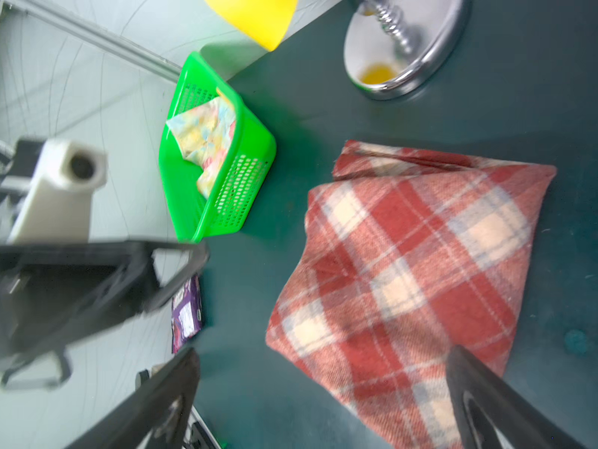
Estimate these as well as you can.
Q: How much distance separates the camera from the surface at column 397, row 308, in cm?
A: 22.6
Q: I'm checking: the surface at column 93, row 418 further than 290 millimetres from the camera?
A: Yes.
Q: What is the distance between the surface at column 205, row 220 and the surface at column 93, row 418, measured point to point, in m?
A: 0.600
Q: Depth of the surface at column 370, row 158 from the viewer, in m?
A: 0.277
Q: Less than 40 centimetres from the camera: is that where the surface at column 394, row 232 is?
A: Yes.
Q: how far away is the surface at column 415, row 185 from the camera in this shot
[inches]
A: 8.6
